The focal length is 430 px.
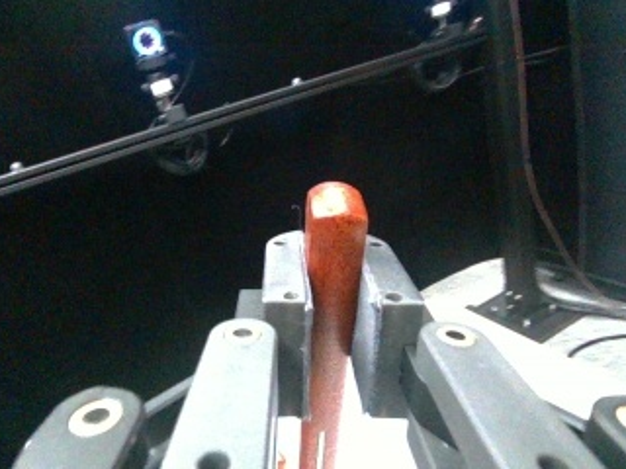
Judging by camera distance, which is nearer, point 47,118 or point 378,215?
point 47,118

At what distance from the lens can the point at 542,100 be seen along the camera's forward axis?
1.323 m

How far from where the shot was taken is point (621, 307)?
1.451m

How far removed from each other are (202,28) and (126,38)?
17.5 centimetres

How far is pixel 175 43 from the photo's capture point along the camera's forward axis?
37.83 inches

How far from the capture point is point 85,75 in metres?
0.903

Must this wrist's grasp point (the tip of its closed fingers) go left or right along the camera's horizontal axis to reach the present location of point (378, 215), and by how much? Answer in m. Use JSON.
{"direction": "right", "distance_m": 0.204}

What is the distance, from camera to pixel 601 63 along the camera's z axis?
1.198 meters

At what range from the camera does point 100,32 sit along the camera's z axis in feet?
2.937

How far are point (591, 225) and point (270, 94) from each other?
109.2cm

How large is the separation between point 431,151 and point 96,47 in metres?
0.985

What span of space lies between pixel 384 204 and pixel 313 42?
0.527 meters

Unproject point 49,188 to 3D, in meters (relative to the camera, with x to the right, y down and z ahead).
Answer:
(-0.604, -0.106, 0.926)

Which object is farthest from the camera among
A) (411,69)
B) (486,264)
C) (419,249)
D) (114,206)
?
(486,264)

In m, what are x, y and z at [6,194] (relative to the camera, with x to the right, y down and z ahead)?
(-0.667, -0.087, 0.870)

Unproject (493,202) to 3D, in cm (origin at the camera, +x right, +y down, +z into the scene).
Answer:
(63.9, -11.4, 156.0)

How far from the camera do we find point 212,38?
99.1 centimetres

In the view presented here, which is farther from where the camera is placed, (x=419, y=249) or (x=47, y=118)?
(x=419, y=249)

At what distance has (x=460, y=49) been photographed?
124.5 centimetres

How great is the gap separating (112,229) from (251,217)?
1.189 feet

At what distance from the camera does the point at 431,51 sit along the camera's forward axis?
3.918 ft

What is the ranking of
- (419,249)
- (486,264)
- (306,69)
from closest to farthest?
(306,69) → (419,249) → (486,264)

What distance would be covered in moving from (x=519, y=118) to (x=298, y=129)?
0.691 metres

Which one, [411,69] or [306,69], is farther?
[411,69]

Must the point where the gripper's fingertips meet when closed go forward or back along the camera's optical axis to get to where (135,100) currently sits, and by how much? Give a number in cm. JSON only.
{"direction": "forward", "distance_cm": 84.9}

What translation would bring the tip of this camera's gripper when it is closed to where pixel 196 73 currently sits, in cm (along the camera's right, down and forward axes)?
(-28.0, -39.5, 88.5)

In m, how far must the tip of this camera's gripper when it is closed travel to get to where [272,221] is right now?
1.100
